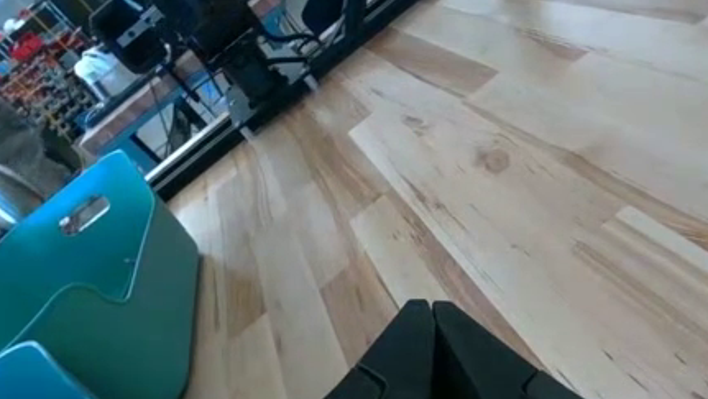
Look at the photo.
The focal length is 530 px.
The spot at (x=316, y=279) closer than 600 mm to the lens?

yes

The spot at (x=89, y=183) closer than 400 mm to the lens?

no

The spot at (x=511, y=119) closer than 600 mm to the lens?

yes

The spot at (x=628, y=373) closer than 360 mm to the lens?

yes

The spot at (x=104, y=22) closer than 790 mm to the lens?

yes

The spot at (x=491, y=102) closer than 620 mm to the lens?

yes

